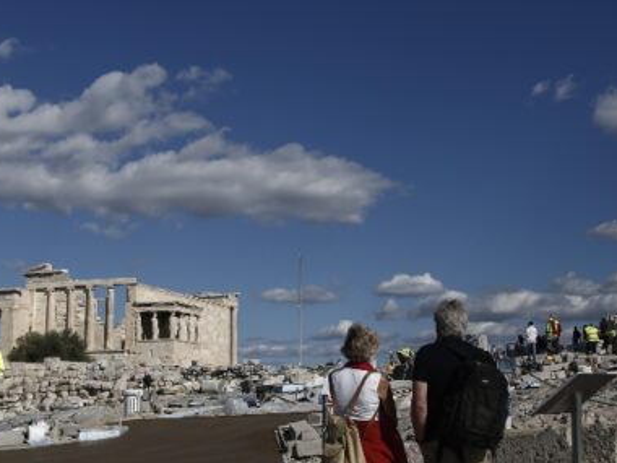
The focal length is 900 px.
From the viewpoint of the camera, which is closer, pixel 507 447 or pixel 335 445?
pixel 335 445

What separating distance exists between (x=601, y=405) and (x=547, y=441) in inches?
124

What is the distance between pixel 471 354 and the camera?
508cm

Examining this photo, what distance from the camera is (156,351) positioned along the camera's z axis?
69.5 metres

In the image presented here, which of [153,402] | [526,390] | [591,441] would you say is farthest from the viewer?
[153,402]

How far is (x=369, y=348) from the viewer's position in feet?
18.0

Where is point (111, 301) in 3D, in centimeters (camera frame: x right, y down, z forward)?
(-1629, 578, 7439)

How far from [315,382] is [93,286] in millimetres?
47149

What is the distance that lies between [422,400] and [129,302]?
71.6 metres

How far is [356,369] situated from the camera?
17.8ft

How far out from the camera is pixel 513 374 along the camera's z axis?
2327 cm

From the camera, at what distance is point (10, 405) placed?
33.7m

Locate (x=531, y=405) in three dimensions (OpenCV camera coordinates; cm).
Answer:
(380, 296, 1516)

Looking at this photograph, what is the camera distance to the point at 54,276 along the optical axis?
76147 millimetres

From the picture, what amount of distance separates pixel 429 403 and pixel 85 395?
108 ft

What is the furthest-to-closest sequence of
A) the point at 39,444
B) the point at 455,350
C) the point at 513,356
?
the point at 513,356 > the point at 39,444 > the point at 455,350

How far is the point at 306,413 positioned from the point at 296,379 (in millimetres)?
16388

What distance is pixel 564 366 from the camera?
22.9 m

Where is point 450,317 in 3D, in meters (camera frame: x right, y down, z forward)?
(0.84, 0.51, 5.26)

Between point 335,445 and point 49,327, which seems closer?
point 335,445

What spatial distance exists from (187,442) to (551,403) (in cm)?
871

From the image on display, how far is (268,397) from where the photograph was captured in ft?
86.5

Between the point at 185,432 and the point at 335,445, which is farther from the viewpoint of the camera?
the point at 185,432
